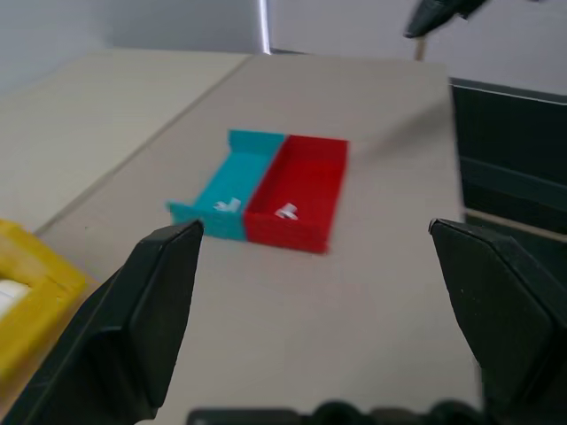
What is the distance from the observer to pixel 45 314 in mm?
220

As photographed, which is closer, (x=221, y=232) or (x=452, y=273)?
(x=452, y=273)

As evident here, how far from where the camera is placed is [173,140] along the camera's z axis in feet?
1.56

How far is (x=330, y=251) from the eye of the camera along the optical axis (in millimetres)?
299

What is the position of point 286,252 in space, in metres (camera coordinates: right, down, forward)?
(0.002, 0.034, 0.299)

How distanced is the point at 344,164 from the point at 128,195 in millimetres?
243

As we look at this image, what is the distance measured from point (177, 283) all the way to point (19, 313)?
7.92 inches

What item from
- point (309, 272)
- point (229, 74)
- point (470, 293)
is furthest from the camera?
point (229, 74)

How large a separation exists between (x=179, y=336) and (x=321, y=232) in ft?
0.68

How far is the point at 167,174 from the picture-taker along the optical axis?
408 millimetres

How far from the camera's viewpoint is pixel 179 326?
0.257ft

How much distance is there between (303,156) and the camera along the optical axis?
0.40 meters

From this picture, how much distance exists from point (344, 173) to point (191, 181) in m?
0.17

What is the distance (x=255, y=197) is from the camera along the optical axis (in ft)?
1.07

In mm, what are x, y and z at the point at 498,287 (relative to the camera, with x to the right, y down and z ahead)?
(45, 15, 72)

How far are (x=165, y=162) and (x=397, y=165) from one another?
28.0 centimetres

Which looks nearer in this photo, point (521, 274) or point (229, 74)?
point (521, 274)

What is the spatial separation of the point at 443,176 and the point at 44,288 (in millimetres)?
379

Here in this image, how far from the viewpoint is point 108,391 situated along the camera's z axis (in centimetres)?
6.1

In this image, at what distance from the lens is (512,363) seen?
0.07m

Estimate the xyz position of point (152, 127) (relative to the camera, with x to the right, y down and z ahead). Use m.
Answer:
(-0.191, -0.127, 0.505)

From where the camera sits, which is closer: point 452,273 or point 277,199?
point 452,273

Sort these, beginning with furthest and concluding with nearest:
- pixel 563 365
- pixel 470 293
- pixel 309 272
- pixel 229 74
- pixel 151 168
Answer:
pixel 229 74 → pixel 151 168 → pixel 309 272 → pixel 470 293 → pixel 563 365
